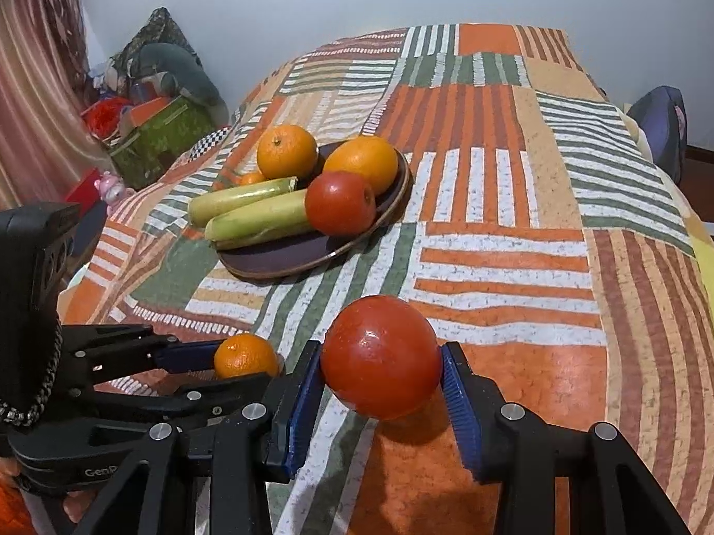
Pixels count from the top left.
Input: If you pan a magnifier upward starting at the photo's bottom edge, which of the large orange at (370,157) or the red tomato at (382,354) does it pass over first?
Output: the red tomato
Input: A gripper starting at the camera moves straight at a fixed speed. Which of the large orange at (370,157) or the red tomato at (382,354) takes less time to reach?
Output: the red tomato
